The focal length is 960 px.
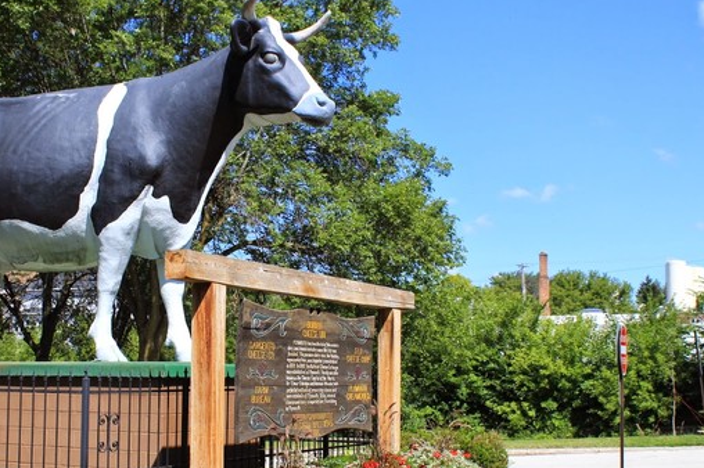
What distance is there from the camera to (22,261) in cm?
953

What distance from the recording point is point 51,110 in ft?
30.7

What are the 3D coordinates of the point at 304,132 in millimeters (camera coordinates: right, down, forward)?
(-1091, -2301, 21930)

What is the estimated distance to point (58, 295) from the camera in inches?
1017

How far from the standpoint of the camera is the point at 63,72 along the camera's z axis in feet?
65.2

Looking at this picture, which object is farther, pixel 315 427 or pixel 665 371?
pixel 665 371

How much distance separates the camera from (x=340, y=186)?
66.7 ft

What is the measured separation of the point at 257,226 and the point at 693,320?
65.6 ft

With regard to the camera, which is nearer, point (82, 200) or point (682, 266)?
point (82, 200)

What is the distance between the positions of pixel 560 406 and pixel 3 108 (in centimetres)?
2635

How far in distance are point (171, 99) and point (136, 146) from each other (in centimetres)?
60

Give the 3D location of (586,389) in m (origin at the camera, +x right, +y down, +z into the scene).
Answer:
(7.64, 5.09, 31.75)

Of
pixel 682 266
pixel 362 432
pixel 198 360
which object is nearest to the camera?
pixel 198 360

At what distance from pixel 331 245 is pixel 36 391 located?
11.2m

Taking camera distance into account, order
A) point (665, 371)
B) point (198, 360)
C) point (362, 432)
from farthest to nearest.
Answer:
point (665, 371) > point (362, 432) > point (198, 360)

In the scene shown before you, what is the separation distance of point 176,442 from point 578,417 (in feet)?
86.3

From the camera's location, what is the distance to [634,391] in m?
31.9

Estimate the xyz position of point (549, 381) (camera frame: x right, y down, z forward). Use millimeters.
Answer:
(6545, 4915, 32296)

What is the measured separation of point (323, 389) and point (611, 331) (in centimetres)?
2444

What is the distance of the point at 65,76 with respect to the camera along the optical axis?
19.8m

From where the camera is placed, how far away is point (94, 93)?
31.0ft

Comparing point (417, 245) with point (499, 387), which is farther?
point (499, 387)

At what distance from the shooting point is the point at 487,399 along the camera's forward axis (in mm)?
32858
